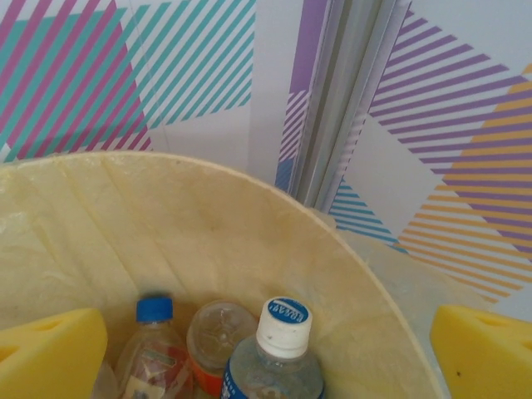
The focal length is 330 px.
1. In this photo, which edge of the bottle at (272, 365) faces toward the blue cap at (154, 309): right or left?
Left.
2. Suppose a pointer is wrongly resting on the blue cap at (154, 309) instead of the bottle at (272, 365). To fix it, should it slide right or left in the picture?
Right.
